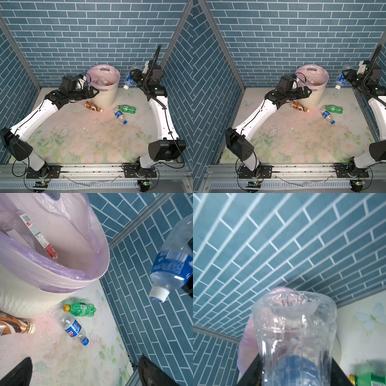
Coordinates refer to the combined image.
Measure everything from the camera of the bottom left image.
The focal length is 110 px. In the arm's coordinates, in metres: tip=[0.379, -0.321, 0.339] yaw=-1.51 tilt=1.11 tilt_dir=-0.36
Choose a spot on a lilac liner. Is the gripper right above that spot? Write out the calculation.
Lilac liner: pixel (61, 271)
Going straight down, the gripper lands at: (12, 362)
Error right in the image ≈ -0.021 m (measured parallel to the ground, though from here the point appears right of the landing spot)
Error up in the image ≈ 0.095 m
Image right, in the arm's axes = (cos(yaw), sin(yaw)) = (cos(-1.51), sin(-1.51)) = (0.061, -0.998)
Image up, in the arm's axes = (-sin(yaw), cos(yaw)) = (0.998, 0.061)
Move = error right × image right + error up × image up = -0.021 × (0.061, -0.998) + 0.095 × (0.998, 0.061) = (0.094, 0.027) m
Target = tip + move = (0.379, -0.321) + (0.094, 0.027) = (0.473, -0.294) m
Length of the move = √(0.094² + 0.027²) = 0.098 m
Lined up (within 0.02 m)? 0.098 ≥ 0.02, so no
